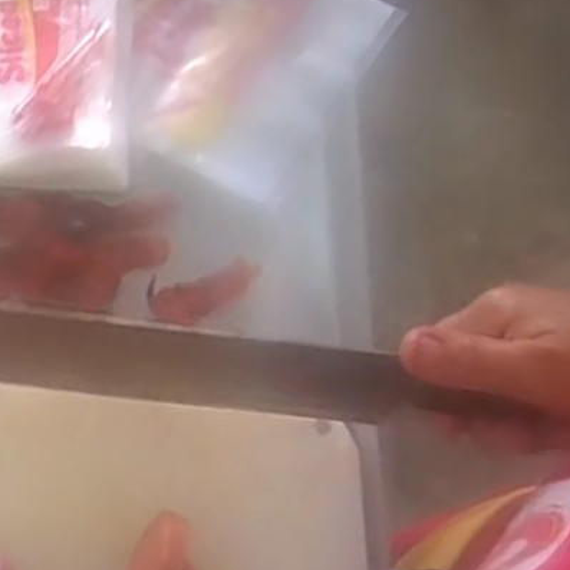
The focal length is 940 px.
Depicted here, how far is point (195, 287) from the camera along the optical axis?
19.20 inches

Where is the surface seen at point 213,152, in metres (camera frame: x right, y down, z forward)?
(-0.041, -0.075, 0.528)

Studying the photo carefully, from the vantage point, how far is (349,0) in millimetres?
569

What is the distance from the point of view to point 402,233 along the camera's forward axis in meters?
1.545

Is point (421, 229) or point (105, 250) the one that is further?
point (421, 229)

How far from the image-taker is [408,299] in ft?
4.829

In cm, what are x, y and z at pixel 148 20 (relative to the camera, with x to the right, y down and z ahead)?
(-8.3, -16.1, 56.2)

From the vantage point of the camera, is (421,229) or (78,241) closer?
(78,241)

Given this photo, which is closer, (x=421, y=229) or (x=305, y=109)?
(x=305, y=109)

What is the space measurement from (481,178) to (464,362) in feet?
4.255

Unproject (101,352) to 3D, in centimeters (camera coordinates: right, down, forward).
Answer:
(-6.4, 2.3, 32.2)

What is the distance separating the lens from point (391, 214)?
61.30 inches

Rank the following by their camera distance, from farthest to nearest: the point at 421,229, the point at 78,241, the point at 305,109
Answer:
1. the point at 421,229
2. the point at 305,109
3. the point at 78,241

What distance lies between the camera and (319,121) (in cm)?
55.2

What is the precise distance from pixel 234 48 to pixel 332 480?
0.266 m

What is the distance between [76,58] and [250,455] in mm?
229

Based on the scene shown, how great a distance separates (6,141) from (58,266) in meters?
0.073

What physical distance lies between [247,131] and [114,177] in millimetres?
86

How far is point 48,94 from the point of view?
0.475 metres

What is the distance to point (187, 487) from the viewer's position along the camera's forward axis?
42.4 centimetres

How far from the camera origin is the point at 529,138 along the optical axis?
1.724 m

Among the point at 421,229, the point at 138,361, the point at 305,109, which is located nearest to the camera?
the point at 138,361

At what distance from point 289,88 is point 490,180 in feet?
3.687
